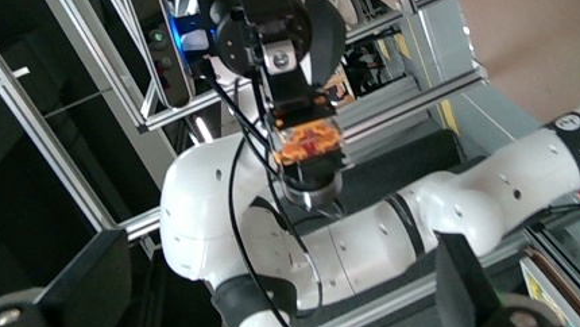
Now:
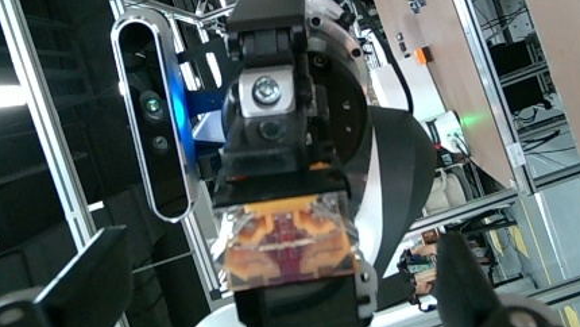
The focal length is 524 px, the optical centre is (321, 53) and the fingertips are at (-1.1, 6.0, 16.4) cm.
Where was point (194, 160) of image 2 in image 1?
[188, 66]
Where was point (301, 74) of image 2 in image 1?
[293, 41]
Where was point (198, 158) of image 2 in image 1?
[191, 65]
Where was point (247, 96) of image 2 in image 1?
[270, 63]
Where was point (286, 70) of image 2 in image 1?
[289, 44]
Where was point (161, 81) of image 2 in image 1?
[163, 21]
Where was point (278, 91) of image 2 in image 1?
[287, 58]
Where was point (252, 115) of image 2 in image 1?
[274, 73]
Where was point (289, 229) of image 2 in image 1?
[310, 134]
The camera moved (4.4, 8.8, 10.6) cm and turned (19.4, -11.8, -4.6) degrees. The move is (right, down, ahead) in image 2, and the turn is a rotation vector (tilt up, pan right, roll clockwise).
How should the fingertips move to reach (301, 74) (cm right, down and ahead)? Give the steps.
Match in image 1: (293, 41)
Lens distortion: small
With the camera's turn undone = (293, 41) rotated by (-19.4, 11.8, 4.6) degrees = (397, 228)
Shift in y = 228 − 74 = 154 px
Pixels from centre = 228 − 53 = 175 px
Depth = (focal length × move down − pixels from centre × move ahead) ÷ shift = (524 × 8.8 − 175 × 10.6) ÷ 154 = (4611.2 − 1855) ÷ 154 = 2756.2 ÷ 154 = 17.9 cm
Right of the camera = (x − centre x) × depth ÷ focal length = (301 − 321) × 17.9 ÷ 524 = -0.7 cm
Down from the camera = (y − centre y) × depth ÷ focal length = (74 − 53) × 17.9 ÷ 524 = 0.7 cm
Offset = (right, down, depth) − fingertips = (-0.7, 0.7, 17.9) − (-1.1, 6.0, 16.4) = (0.4, -5.3, 1.5) cm
Between the fingers? no
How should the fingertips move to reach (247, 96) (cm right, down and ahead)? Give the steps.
Match in image 1: (270, 63)
Lens distortion: small
With the camera's turn undone = (270, 63) rotated by (-19.4, 11.8, 4.6) degrees = (371, 249)
Shift in y = 249 − 96 = 153 px
Pixels from centre = 249 − 53 = 196 px
Depth = (focal length × move down − pixels from centre × move ahead) ÷ shift = (524 × 8.8 − 196 × 10.6) ÷ 153 = (4611.2 − 2077.6) ÷ 153 = 2533.6 ÷ 153 = 16.6 cm
Right of the camera = (x − centre x) × depth ÷ focal length = (247 − 321) × 16.6 ÷ 524 = -2.3 cm
Down from the camera = (y − centre y) × depth ÷ focal length = (96 − 53) × 16.6 ÷ 524 = 1.4 cm
Offset = (right, down, depth) − fingertips = (-2.3, 1.4, 16.6) − (-1.1, 6.0, 16.4) = (-1.2, -4.6, 0.2) cm
Between the fingers? no
